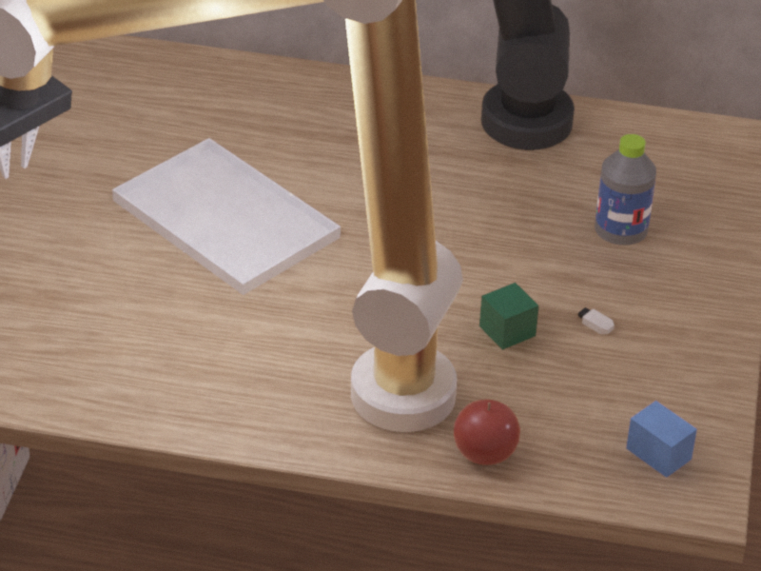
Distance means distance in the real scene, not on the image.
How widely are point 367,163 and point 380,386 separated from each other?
0.986 feet

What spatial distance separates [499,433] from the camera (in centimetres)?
215.5

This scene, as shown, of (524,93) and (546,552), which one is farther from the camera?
(546,552)

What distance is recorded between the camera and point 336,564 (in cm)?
324.8

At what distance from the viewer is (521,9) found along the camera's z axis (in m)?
2.514

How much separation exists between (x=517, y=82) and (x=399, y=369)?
0.526 meters

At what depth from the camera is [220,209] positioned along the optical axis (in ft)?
8.239

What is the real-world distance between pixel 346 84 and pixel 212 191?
0.292m

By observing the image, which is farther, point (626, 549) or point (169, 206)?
point (626, 549)

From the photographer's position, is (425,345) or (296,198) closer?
(425,345)

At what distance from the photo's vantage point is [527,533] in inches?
130.30

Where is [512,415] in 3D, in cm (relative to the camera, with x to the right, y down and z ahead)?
(14.0, 13.8, 217.4)

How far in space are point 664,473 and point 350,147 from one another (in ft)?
2.188

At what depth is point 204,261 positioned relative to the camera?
2426 millimetres

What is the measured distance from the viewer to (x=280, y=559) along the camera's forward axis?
3.254m

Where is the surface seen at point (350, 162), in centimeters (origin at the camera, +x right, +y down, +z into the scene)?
(-3.8, -15.6, 259.6)

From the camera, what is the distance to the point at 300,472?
218.1 cm
